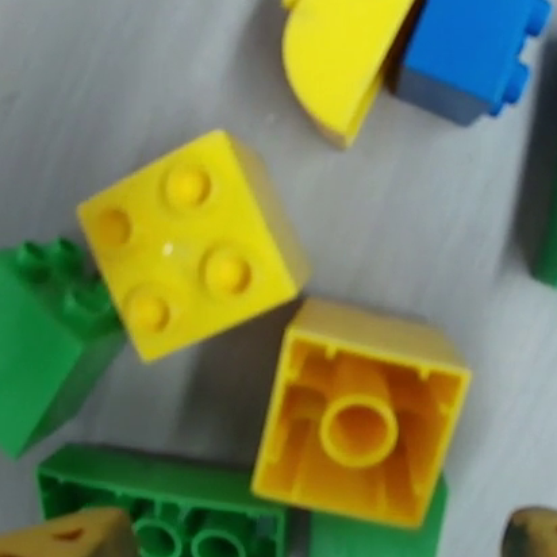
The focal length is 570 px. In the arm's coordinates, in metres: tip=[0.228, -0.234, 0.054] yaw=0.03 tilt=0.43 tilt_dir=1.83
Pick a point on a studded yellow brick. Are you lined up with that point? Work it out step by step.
Studded yellow brick: at (191, 244)
Where the gripper would land: (323, 530)
Error right in the picture ≈ -0.023 m
Error up in the picture ≈ 0.053 m
Picture right, in the arm's axes = (cos(yaw), sin(yaw)) = (cos(0.03), sin(0.03)) = (1.000, 0.030)
Picture up, in the arm's axes = (-sin(yaw), cos(yaw)) = (-0.030, 1.000)
Move = error right · picture right + error up · picture up = -0.023 · (1.000, 0.030) + 0.053 · (-0.030, 1.000) = (-0.025, 0.052) m
Goal = tip + move = (0.228, -0.234) + (-0.025, 0.052) = (0.203, -0.182) m
Length of the move = √((-0.025)² + 0.052²) = 0.058 m
Lined up (within 0.02 m)? 0.058 ≥ 0.02, so no
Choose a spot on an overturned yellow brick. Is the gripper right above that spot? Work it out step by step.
Overturned yellow brick: at (360, 417)
Where the gripper would land: (323, 530)
Error right in the picture ≈ 0.006 m
Error up in the picture ≈ 0.021 m
Picture right, in the arm's axes = (cos(yaw), sin(yaw)) = (cos(0.03), sin(0.03)) = (1.000, 0.030)
Picture up, in the arm's axes = (-sin(yaw), cos(yaw)) = (-0.030, 1.000)
Move = error right · picture right + error up · picture up = 0.006 · (1.000, 0.030) + 0.021 · (-0.030, 1.000) = (0.005, 0.021) m
Goal = tip + move = (0.228, -0.234) + (0.005, 0.021) = (0.233, -0.213) m
Length of the move = √(0.005² + 0.021²) = 0.022 m
Lined up (within 0.02 m)? 0.022 ≥ 0.02, so no
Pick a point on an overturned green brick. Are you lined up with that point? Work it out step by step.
Overturned green brick: at (164, 526)
Where the gripper would land: (323, 530)
Error right in the picture ≈ -0.039 m
Error up in the picture ≈ -0.015 m
Picture right, in the arm's axes = (cos(yaw), sin(yaw)) = (cos(0.03), sin(0.03)) = (1.000, 0.030)
Picture up, in the arm's axes = (-sin(yaw), cos(yaw)) = (-0.030, 1.000)
Move = error right · picture right + error up · picture up = -0.039 · (1.000, 0.030) + (-0.015) · (-0.030, 1.000) = (-0.039, -0.016) m
Goal = tip + move = (0.228, -0.234) + (-0.039, -0.016) = (0.189, -0.250) m
Length of the move = √((-0.039)² + (-0.016)²) = 0.042 m
Lined up (within 0.02 m)? 0.042 ≥ 0.02, so no
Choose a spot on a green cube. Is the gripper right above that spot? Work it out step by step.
Green cube: at (25, 342)
Where the gripper would land: (323, 530)
Error right in the picture ≈ -0.066 m
Error up in the picture ≈ 0.032 m
Picture right, in the arm's axes = (cos(yaw), sin(yaw)) = (cos(0.03), sin(0.03)) = (1.000, 0.030)
Picture up, in the arm's axes = (-sin(yaw), cos(yaw)) = (-0.030, 1.000)
Move = error right · picture right + error up · picture up = -0.066 · (1.000, 0.030) + 0.032 · (-0.030, 1.000) = (-0.067, 0.030) m
Goal = tip + move = (0.228, -0.234) + (-0.067, 0.030) = (0.161, -0.204) m
Length of the move = √((-0.067)² + 0.030²) = 0.073 m
Lined up (within 0.02 m)? 0.073 ≥ 0.02, so no
